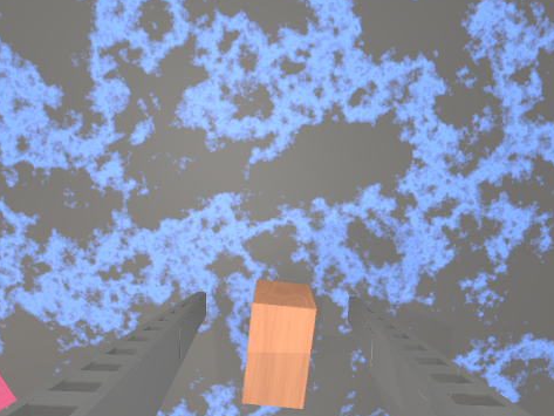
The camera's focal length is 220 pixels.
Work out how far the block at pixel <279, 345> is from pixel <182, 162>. Approx. 4.7 inches
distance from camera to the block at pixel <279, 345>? Approx. 4.7 inches
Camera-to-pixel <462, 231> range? Approx. 5.7 inches
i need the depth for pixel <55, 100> Approx. 5.3 inches
